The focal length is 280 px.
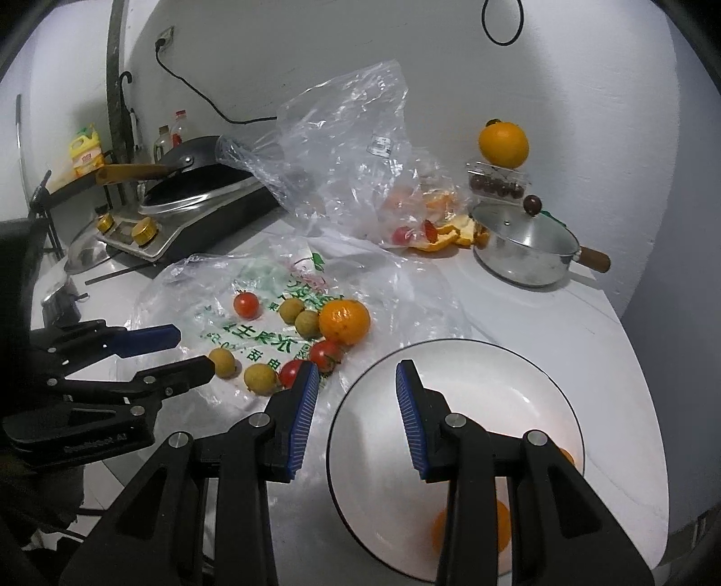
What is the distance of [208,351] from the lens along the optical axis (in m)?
0.239

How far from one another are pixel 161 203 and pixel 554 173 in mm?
783

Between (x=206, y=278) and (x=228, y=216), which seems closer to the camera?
(x=206, y=278)

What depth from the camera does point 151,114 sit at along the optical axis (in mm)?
648

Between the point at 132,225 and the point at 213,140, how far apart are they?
25.4cm

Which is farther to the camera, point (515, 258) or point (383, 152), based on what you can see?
point (383, 152)

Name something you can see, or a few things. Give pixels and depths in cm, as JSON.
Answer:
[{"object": "plate", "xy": [518, 374], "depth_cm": 18.5}, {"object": "table", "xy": [541, 311], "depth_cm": 28.4}]

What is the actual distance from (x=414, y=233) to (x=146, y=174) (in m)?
0.440

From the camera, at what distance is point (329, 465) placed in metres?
0.131

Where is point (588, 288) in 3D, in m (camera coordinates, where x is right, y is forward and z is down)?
(0.359, 0.318, -0.009)

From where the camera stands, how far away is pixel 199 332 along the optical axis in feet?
0.846

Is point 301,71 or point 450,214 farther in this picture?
point 301,71

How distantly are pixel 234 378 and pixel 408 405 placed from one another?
0.181 m

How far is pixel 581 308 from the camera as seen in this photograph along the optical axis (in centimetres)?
28.5

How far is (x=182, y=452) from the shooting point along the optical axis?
0.057m

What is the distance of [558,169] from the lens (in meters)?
0.451

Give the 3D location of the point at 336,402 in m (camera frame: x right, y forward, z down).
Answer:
(-0.015, 0.200, 0.082)

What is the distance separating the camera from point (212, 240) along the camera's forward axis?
0.401m
